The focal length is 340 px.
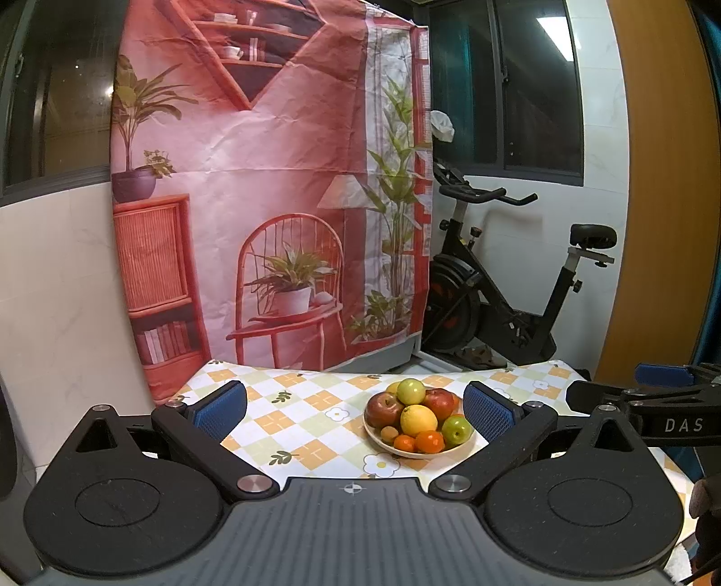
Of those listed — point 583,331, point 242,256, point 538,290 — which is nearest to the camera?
point 242,256

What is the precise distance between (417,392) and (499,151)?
1601 millimetres

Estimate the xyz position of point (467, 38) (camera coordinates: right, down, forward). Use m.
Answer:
(0.716, -1.666, 1.522)

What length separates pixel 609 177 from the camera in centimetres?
109.2

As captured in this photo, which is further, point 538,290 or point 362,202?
point 538,290

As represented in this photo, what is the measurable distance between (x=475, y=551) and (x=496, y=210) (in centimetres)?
179.3

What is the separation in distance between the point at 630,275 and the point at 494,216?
966 mm

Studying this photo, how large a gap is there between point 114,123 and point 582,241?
1.515 m

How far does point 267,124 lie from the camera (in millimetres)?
877

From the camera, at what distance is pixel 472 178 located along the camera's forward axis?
1648 millimetres

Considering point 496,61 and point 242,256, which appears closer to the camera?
point 242,256

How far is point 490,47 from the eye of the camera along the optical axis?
1.433 m

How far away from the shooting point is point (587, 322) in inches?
52.24

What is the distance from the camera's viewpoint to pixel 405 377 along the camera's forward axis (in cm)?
72.6

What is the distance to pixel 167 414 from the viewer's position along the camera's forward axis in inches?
3.43

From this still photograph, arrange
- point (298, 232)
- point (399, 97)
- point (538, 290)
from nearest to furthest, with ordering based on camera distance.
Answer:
point (298, 232)
point (399, 97)
point (538, 290)

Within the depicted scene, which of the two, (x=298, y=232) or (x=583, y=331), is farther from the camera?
(x=583, y=331)

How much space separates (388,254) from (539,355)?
795 mm

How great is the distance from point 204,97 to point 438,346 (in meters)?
1.516

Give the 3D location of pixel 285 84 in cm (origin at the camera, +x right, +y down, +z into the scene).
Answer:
(-21.1, -68.1, 86.4)

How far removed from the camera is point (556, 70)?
1156 mm

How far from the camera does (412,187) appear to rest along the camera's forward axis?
4.425 feet

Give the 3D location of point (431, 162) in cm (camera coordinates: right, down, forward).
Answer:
(35.0, -63.3, 138.1)
